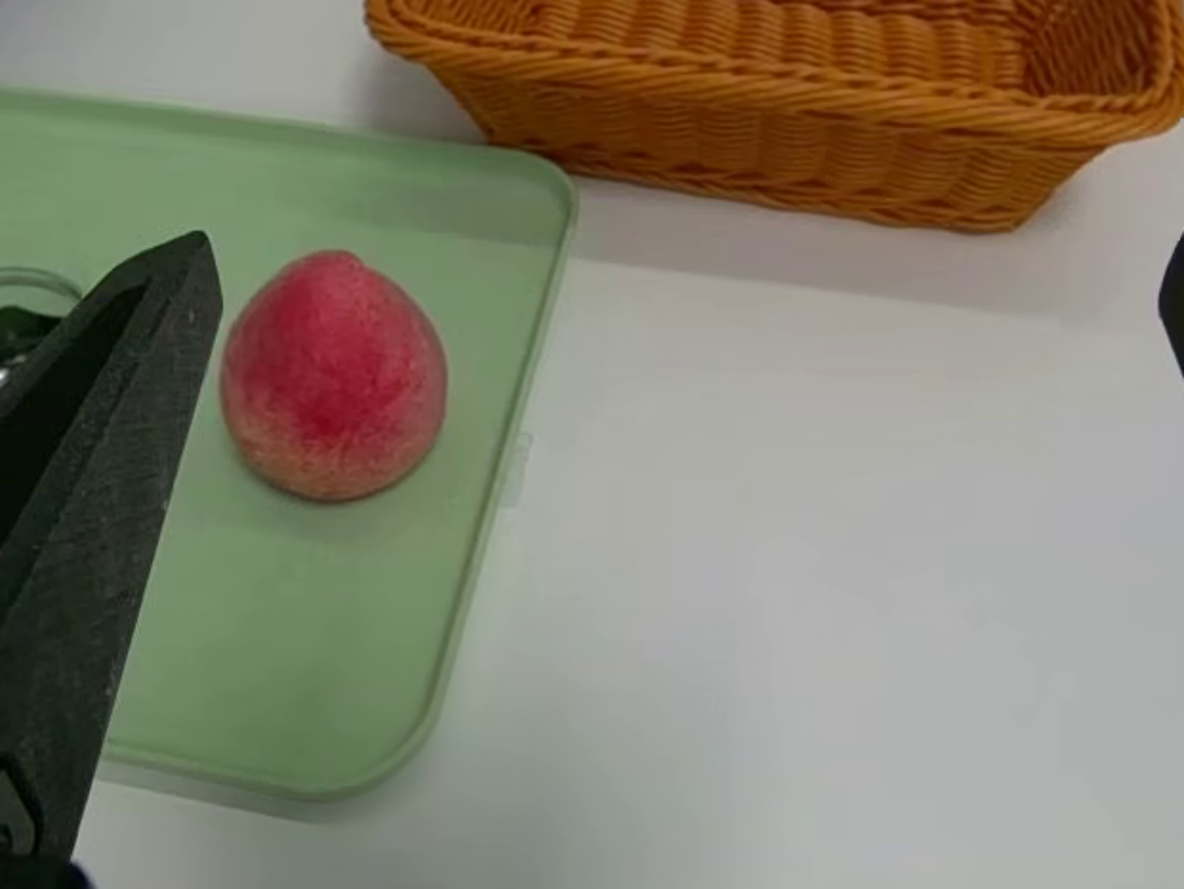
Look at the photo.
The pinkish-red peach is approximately 73 mm in width.
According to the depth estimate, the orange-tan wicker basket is 576 mm from the camera.
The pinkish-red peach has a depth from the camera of 368 mm.
